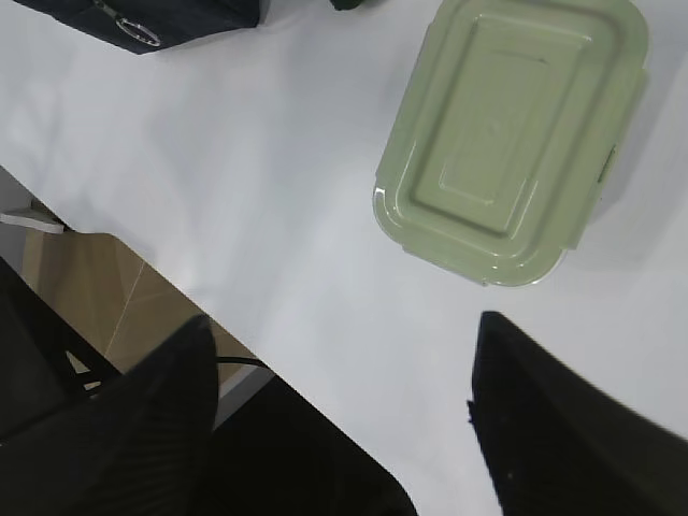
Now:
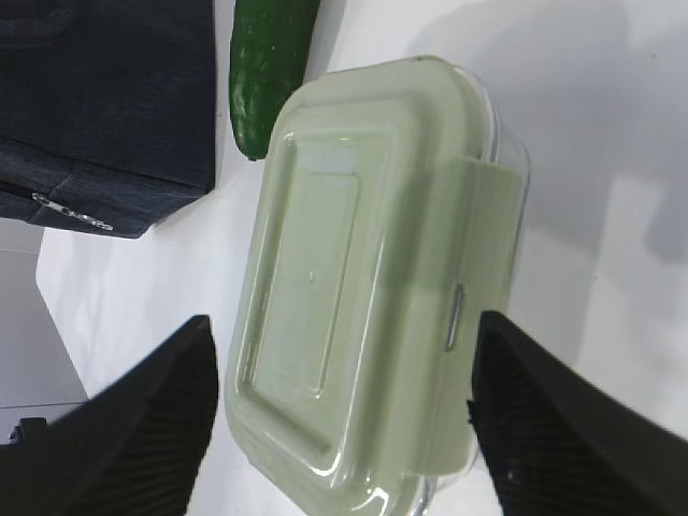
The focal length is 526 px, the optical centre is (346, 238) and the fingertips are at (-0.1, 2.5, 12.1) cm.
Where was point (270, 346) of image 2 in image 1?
[438, 171]
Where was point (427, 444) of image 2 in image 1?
[575, 232]
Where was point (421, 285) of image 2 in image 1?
[593, 143]
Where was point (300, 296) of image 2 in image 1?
[477, 138]
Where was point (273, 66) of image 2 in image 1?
out of view
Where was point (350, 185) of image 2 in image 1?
[539, 68]
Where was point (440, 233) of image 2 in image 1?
[613, 113]
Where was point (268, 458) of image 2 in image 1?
[429, 245]
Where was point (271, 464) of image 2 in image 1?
[432, 250]
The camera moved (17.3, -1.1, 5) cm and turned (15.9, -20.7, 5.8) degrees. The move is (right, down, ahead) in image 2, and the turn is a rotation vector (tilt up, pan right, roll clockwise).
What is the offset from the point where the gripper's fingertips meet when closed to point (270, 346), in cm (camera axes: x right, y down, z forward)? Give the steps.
Same point in image 1: (438, 171)
Lens distortion: small
Without the rotation = (438, 171) rotated by (-15.9, 20.7, -5.8) degrees = (658, 299)
Parallax in x = 658 - 270 = 388 px
Pixels from centre = 658 - 346 = 312 px
Depth = (focal length × move right - pixels from centre × move ahead) / parallax = (526 × 17.3 - 312 × 5) / 388 = (9099.8 - 1560) / 388 = 7539.8 / 388 = 19.4 cm
Right of the camera = (x - centre x) × depth / focal length = (270 - 346) × 19.4 / 526 = -2.8 cm
Down from the camera = (y - centre y) × depth / focal length = (346 - 238) × 19.4 / 526 = 4.0 cm
From the fingertips = (right, down, depth) - fingertips = (-2.8, 4.0, 19.4) - (-0.1, 2.5, 12.1) = (-2.7, 1.5, 7.3) cm
Between the fingers? no
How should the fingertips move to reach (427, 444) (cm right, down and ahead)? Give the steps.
Same point in image 1: (575, 232)
Lens distortion: small
Without the rotation = (575, 232) rotated by (-15.9, 20.7, -5.8) degrees = (880, 360)
Parallax in x = 880 - 427 = 453 px
Pixels from centre = 880 - 346 = 534 px
Depth = (focal length × move right - pixels from centre × move ahead) / parallax = (526 × 17.3 - 534 × 5) / 453 = (9099.8 - 2670) / 453 = 6429.8 / 453 = 14.2 cm
Right of the camera = (x - centre x) × depth / focal length = (427 - 346) × 14.2 / 526 = 2.2 cm
Down from the camera = (y - centre y) × depth / focal length = (444 - 238) × 14.2 / 526 = 5.6 cm
From the fingertips = (right, down, depth) - fingertips = (2.2, 5.6, 14.2) - (-0.1, 2.5, 12.1) = (2.3, 3.1, 2.1) cm
Between the fingers? no
